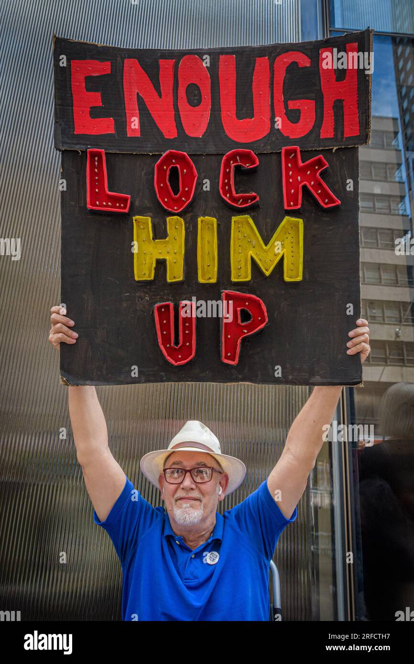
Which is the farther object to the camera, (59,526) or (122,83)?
(59,526)

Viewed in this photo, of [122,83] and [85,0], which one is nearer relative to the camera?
[122,83]

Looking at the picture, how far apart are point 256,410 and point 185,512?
137cm

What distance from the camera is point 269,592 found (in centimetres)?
375

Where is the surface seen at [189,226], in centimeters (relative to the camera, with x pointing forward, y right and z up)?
(283, -10, 57)

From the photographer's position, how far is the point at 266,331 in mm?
2754

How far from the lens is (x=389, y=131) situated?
430 centimetres

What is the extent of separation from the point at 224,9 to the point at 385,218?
2208 millimetres

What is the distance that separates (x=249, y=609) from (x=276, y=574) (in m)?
1.13

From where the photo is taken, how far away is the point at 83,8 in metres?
4.44

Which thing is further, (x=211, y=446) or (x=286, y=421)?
(x=286, y=421)

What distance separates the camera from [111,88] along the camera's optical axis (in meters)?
2.92

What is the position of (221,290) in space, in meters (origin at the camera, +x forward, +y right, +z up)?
(2.78, 0.08, 0.22)

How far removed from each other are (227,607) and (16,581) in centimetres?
195

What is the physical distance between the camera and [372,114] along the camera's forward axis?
434 cm

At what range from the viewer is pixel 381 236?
13.7 ft

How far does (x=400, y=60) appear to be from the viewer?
4336mm

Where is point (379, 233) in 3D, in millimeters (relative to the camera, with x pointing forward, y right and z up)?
(4184, 1365, 780)

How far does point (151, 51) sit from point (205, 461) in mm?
2291

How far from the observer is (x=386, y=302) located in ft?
13.5
